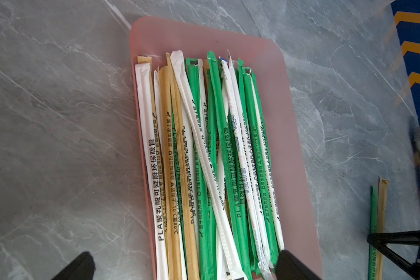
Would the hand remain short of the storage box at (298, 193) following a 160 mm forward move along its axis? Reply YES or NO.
NO
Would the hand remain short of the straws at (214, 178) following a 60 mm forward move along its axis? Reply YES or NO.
YES
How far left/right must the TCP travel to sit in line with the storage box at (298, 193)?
That's 136 mm right.
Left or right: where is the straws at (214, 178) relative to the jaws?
Should be right.
